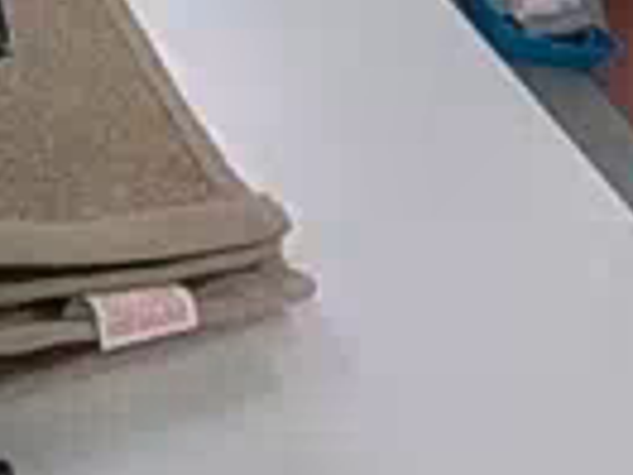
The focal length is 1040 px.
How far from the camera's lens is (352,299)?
326 millimetres

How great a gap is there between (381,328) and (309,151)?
0.074m

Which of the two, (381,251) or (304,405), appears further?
(381,251)

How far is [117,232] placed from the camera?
274mm

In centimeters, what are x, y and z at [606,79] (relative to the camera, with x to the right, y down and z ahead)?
(63.9, -34.7, 225.2)

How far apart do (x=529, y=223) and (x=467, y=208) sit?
0.027 meters

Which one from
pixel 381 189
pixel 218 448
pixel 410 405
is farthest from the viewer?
pixel 381 189

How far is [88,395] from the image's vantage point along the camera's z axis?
0.268 m

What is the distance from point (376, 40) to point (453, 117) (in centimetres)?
4.6

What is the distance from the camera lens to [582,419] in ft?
1.088

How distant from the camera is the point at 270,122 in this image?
36.5 centimetres

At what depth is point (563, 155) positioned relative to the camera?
42.5cm

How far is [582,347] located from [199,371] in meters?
0.141

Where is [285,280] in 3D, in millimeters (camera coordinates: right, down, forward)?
(-8, 12, 299)

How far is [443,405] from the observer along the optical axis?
12.32 inches

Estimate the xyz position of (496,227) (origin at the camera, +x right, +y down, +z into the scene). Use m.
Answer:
(0.066, -0.003, 0.378)

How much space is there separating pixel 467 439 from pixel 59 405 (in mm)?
119

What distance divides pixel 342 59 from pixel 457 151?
0.188 feet

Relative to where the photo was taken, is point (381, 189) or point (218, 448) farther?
point (381, 189)

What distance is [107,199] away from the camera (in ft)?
1.012

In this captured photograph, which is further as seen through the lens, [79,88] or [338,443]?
[79,88]

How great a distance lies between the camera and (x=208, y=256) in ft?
0.937

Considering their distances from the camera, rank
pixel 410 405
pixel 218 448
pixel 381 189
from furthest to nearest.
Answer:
pixel 381 189 → pixel 410 405 → pixel 218 448
